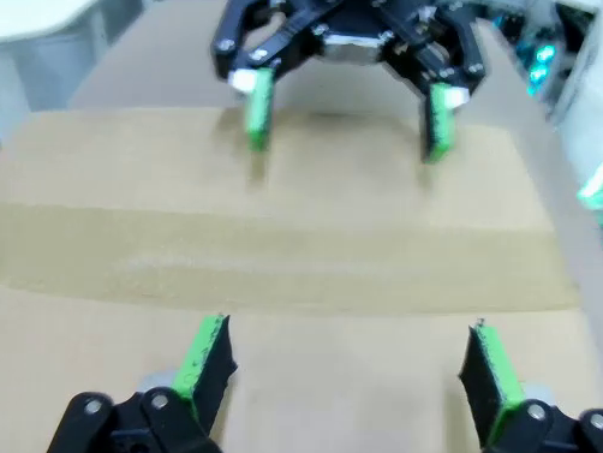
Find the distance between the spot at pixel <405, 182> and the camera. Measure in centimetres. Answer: 23.2 cm
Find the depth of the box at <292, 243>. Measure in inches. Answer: 8.0 in
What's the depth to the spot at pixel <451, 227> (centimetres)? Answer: 21.3 cm
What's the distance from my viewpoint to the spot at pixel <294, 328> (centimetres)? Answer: 17.5 cm
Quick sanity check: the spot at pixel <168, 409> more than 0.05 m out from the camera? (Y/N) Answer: Y
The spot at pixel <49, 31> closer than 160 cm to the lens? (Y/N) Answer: Y
